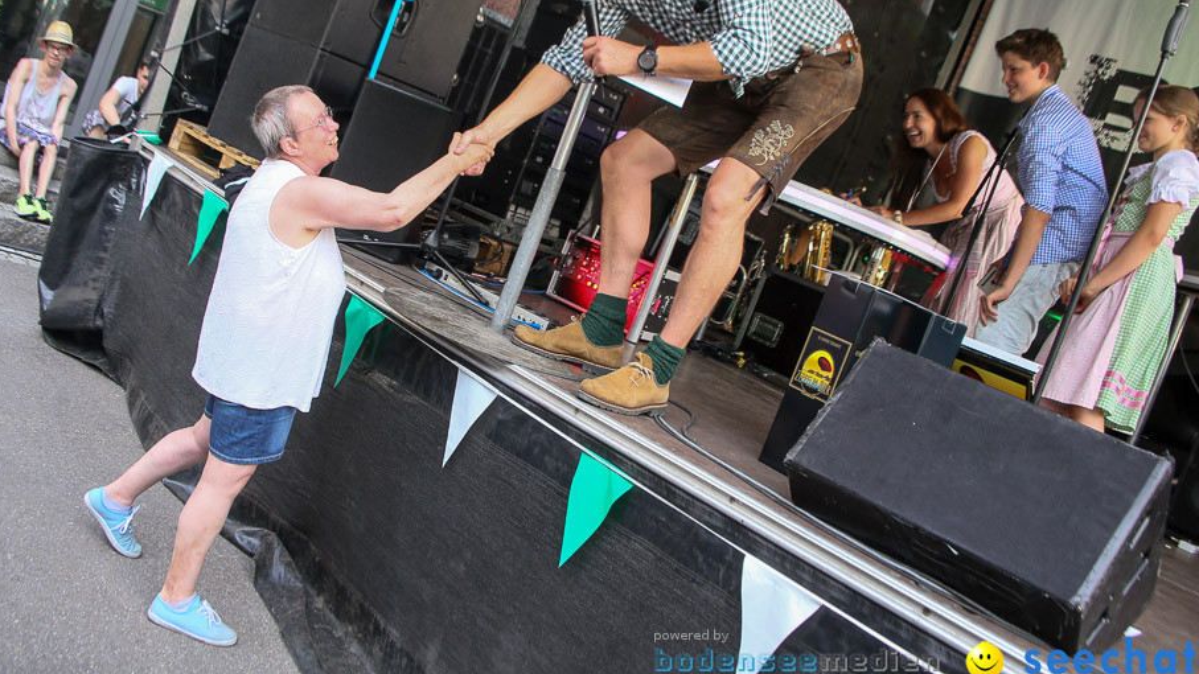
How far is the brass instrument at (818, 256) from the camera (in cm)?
459.4
